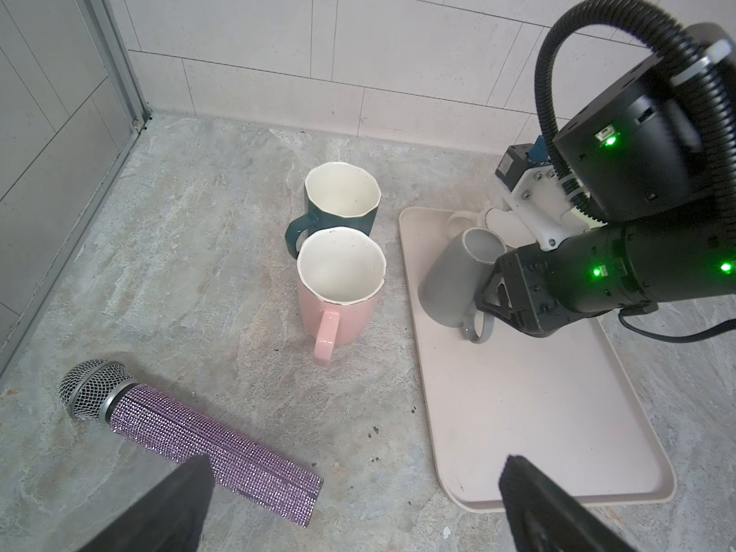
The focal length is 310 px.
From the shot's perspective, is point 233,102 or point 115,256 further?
point 233,102

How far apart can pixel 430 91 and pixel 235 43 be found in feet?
1.11

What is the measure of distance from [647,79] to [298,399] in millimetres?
329

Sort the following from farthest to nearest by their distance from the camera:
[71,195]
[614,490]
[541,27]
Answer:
[541,27] > [71,195] > [614,490]

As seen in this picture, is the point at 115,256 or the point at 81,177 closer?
the point at 115,256

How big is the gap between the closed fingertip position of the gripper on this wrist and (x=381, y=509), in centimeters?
23.3

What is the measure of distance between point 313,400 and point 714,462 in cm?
47.3

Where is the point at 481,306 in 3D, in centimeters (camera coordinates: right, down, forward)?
(11.6, 3.1, 32.2)

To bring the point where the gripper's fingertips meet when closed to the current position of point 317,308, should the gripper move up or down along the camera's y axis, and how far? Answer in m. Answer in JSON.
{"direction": "up", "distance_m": 0.029}

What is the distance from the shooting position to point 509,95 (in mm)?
612

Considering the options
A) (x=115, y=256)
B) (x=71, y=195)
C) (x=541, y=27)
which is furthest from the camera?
(x=541, y=27)

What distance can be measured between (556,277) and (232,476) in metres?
0.29

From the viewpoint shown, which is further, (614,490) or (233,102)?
(233,102)

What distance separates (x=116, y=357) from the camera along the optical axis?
0.30 metres

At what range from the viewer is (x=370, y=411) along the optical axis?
0.32 metres

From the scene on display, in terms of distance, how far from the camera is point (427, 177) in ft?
1.88

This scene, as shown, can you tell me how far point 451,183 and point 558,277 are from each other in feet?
1.21

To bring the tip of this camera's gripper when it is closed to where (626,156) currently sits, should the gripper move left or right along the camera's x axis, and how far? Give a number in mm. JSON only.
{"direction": "right", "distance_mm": 133}

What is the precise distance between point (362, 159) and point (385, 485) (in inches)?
18.67

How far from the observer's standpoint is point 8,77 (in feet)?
1.13

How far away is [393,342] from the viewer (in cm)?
37.2

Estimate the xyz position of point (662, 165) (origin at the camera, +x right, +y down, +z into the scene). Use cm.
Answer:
(14.1, -4.9, 15.7)

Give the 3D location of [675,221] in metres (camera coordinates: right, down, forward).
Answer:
(0.167, -0.027, 0.176)

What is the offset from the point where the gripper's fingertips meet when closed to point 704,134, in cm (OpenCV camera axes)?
(15.1, -11.4, 5.4)

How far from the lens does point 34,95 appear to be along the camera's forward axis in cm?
37.4

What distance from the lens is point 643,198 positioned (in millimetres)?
167

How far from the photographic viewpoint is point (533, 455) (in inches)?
12.80
